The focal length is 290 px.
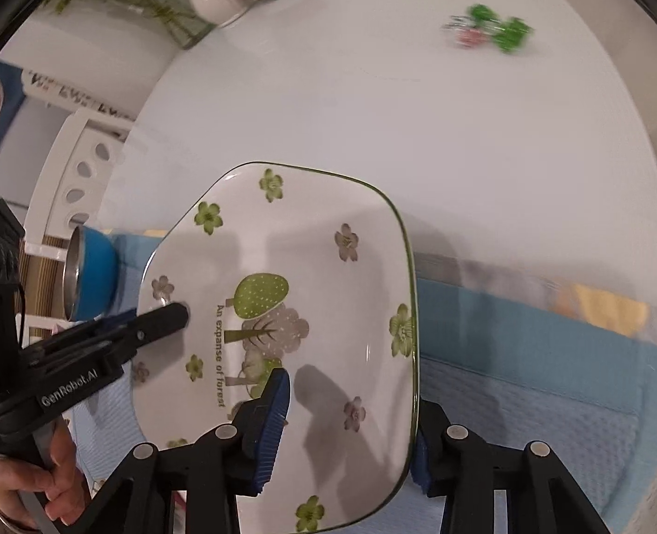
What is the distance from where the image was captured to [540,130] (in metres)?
0.13

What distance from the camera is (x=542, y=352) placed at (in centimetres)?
10.7

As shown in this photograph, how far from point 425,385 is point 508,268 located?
0.07 metres

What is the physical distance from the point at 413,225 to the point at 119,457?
44.3cm

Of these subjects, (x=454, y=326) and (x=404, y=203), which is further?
(x=404, y=203)

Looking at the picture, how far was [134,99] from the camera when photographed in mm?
518

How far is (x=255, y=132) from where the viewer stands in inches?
9.32

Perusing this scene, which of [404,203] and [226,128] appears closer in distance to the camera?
[404,203]

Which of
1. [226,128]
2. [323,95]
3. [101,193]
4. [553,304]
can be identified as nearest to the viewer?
[553,304]

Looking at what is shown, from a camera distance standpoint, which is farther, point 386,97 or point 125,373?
point 125,373

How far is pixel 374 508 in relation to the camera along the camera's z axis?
76 millimetres

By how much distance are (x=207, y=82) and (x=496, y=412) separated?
0.49m

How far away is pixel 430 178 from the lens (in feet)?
0.52

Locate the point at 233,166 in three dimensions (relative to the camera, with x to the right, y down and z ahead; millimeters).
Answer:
(-85, -92, 236)

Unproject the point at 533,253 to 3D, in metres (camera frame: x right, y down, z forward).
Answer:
(0.110, -0.010, 0.124)

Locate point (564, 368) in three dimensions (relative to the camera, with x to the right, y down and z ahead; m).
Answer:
(0.118, 0.047, 0.099)

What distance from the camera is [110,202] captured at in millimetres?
396

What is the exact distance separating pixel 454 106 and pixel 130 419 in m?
0.43

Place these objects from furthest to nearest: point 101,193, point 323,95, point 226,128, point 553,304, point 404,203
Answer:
point 101,193 → point 226,128 → point 323,95 → point 404,203 → point 553,304

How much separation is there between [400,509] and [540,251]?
0.16 m

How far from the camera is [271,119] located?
233 millimetres

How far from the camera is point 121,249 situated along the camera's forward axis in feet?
0.99

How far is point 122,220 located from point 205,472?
0.41 metres
